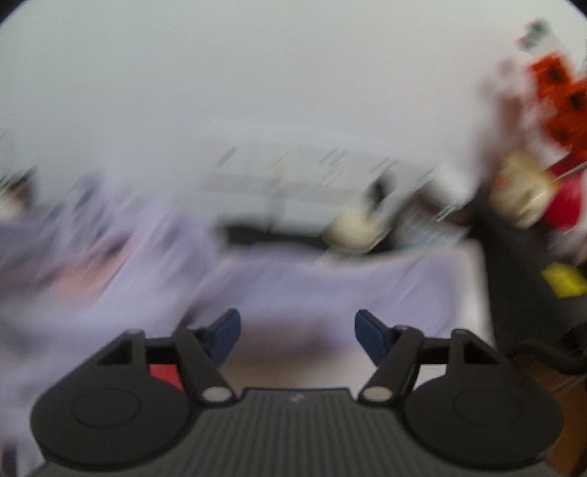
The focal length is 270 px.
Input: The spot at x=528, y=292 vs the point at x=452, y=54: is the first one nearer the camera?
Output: yes
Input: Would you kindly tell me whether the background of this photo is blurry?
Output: Yes, the background is blurry.
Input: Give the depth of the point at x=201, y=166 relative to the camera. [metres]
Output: 0.409 m
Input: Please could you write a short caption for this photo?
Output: Black gripper before a blurred, cluttered room
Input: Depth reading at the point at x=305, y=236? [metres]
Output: 0.440 m
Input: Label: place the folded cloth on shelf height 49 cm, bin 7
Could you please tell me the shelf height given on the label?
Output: 49 cm
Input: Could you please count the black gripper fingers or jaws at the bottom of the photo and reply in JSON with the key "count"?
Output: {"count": 2}
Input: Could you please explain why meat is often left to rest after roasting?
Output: Resting lets the juices settle back through the meat, so it stays moister when sliced.
